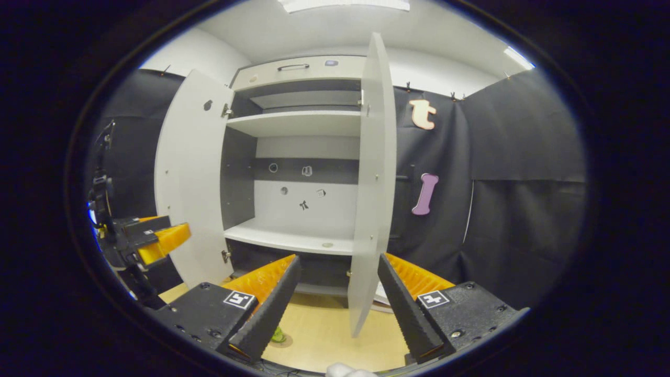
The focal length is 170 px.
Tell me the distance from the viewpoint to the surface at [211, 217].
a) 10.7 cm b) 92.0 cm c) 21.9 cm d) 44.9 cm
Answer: d)
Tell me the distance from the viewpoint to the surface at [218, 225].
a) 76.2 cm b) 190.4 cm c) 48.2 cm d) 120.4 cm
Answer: c)
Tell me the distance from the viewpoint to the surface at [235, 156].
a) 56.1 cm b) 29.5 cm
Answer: a)
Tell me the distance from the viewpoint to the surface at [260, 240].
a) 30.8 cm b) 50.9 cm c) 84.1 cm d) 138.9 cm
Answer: b)
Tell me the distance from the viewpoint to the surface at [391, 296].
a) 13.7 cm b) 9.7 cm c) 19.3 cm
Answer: b)
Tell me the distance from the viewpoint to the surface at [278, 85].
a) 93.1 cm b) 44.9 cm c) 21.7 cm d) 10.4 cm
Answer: b)
